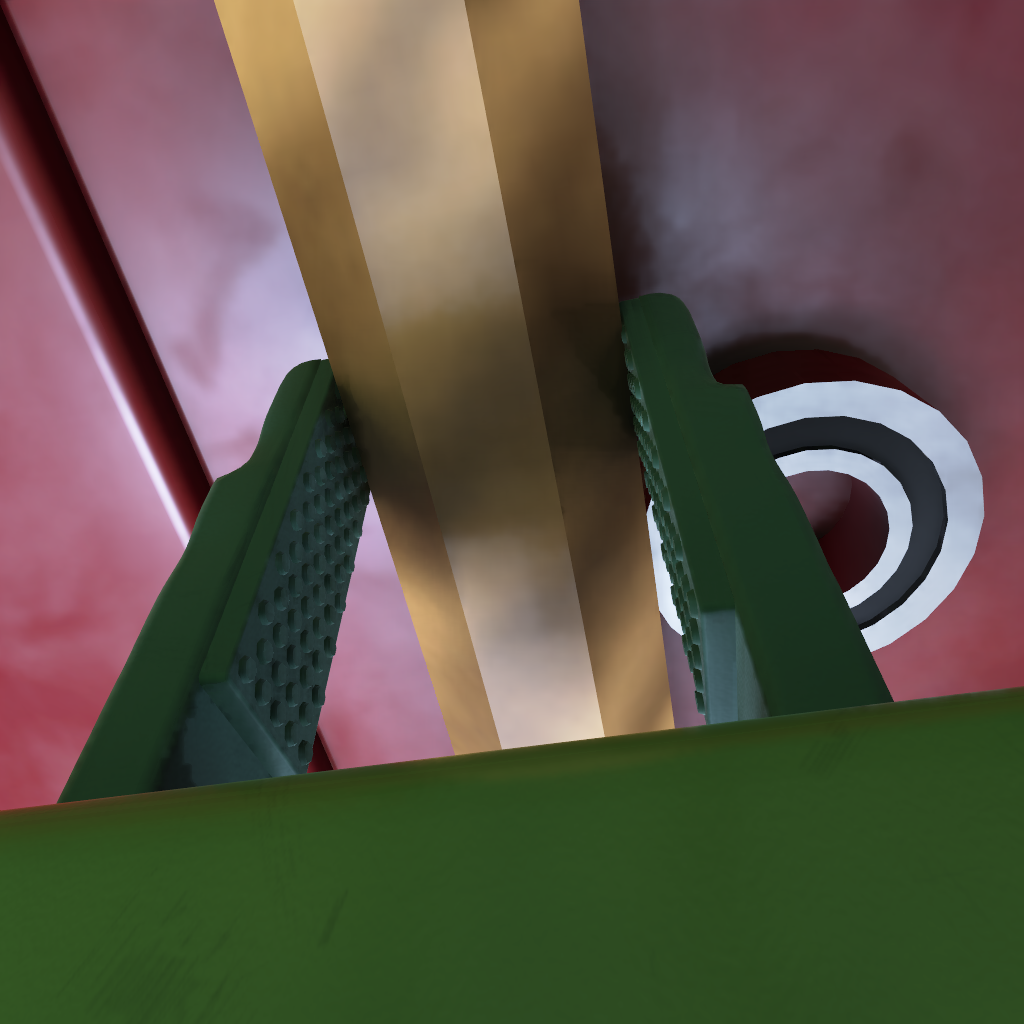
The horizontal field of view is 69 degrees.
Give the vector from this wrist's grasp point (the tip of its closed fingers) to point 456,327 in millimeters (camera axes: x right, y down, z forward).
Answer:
(-4, 4, -37)

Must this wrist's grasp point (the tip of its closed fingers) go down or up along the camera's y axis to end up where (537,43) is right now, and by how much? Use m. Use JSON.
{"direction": "up", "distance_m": 0.031}

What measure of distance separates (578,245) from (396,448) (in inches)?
1.65

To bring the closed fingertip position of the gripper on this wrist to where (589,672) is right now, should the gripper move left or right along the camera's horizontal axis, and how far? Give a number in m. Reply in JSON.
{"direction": "right", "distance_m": 0.018}

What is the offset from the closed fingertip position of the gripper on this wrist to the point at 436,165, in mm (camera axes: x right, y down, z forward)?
(-6, -15, -47)

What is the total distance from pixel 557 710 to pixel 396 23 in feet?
0.36

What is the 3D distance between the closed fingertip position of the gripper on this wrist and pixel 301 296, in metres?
0.05

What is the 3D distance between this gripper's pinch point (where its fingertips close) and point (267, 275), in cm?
5.6

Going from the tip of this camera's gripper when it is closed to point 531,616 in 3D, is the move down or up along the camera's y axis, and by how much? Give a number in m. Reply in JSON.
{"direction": "down", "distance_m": 0.048}

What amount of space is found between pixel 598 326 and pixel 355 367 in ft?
0.13

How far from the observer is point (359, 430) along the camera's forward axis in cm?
12.7

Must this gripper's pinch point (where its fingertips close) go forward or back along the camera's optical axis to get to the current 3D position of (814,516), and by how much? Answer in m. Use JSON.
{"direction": "forward", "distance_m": 0.040}

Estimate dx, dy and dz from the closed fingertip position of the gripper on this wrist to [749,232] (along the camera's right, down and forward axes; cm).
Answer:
(5.3, -2.8, 1.0)

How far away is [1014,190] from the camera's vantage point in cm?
14.8

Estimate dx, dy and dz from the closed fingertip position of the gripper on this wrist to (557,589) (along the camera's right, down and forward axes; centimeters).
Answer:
(1.2, 4.3, -1.7)

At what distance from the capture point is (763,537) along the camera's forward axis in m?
0.08

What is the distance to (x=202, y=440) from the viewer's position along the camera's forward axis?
0.18 m

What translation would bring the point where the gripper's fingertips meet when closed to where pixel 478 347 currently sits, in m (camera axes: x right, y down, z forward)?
(-0.001, 0.006, -0.036)

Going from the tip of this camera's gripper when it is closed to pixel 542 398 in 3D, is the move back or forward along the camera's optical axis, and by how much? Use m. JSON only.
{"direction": "back", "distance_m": 0.032}

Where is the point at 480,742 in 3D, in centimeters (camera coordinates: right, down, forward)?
(-0.6, 4.6, 15.1)
